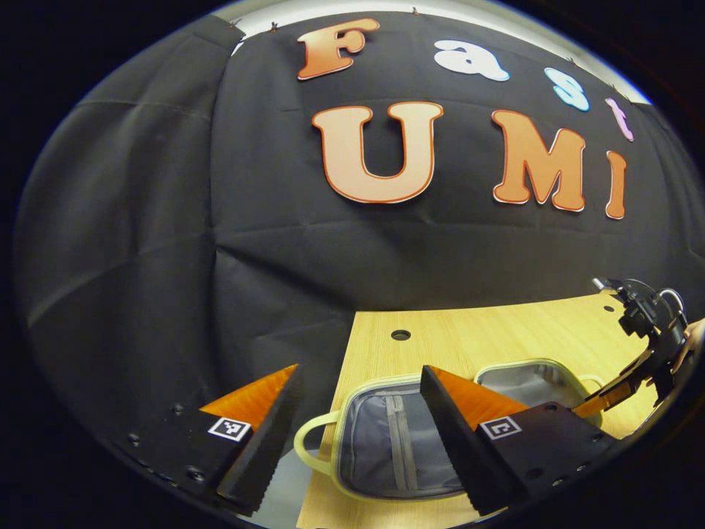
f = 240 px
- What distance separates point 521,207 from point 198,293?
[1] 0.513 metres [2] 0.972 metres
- 2
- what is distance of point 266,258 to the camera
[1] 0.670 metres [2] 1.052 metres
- 1
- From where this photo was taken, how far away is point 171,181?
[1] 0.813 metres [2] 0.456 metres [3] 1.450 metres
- 2
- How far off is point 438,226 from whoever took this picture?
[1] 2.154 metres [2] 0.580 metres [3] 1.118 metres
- 2
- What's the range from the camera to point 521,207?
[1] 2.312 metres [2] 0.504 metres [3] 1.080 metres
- 2
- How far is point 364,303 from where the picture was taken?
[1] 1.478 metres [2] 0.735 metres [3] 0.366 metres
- 2
